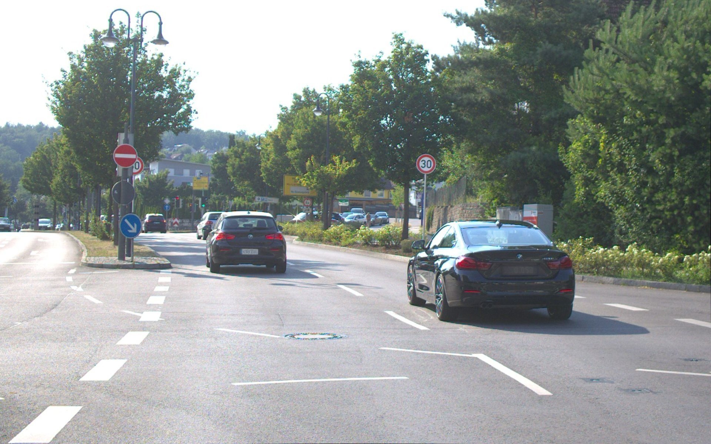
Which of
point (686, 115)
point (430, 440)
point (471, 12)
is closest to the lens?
point (430, 440)

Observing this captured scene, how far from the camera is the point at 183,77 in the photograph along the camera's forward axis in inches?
1723

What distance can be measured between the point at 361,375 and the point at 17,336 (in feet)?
16.6

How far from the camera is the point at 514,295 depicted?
16.3 m

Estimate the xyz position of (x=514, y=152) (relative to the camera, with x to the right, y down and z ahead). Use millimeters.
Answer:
(5329, -2116, 41902)

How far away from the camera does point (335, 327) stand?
16241 millimetres

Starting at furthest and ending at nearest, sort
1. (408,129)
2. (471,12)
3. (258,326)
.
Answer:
1. (471,12)
2. (408,129)
3. (258,326)

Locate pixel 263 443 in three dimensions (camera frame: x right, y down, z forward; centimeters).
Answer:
(-58, 143, 811)

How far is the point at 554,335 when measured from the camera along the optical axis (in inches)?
611

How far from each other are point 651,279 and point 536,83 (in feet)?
55.7

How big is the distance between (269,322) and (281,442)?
8724 millimetres

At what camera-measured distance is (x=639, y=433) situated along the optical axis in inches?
345

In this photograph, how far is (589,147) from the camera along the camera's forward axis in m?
33.4

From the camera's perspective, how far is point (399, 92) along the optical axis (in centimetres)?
4043

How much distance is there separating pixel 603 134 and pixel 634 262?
7.81 m

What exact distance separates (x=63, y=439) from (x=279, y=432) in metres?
1.41

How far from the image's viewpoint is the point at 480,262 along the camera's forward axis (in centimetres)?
1646

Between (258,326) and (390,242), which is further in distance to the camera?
(390,242)

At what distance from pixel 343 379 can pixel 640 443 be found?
11.8 ft

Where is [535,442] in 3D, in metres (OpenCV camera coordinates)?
(1.21, 1.48, 8.39)

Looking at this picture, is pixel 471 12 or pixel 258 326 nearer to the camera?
pixel 258 326

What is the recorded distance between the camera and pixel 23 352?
13107mm

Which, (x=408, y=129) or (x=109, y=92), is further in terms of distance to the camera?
(x=109, y=92)
